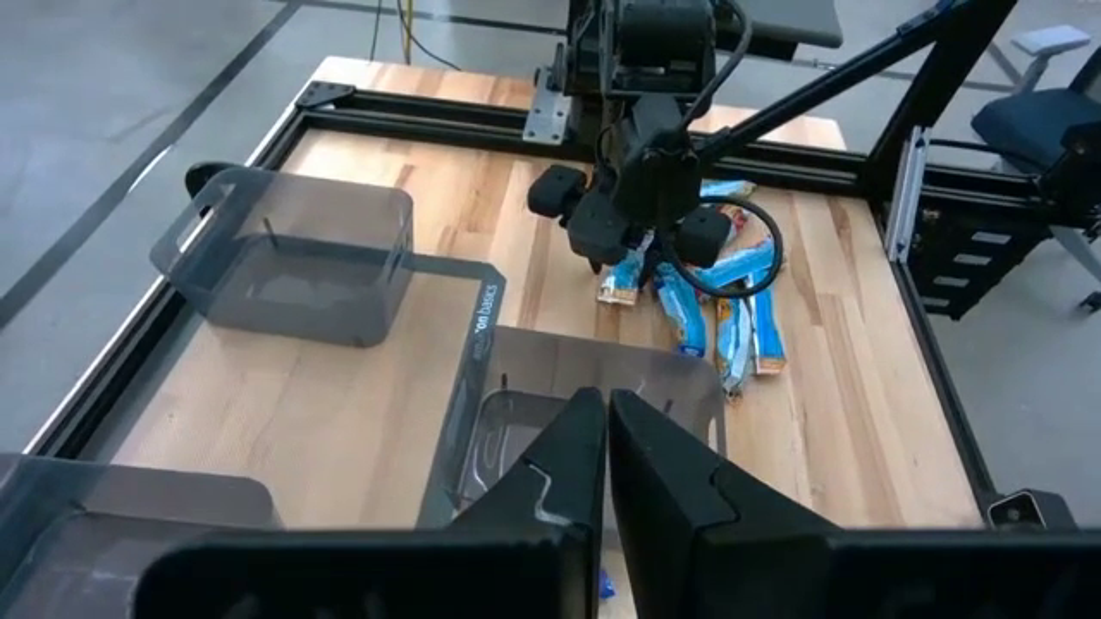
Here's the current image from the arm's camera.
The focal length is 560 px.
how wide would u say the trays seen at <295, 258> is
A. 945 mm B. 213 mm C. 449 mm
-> B
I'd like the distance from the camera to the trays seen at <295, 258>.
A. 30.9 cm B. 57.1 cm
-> B
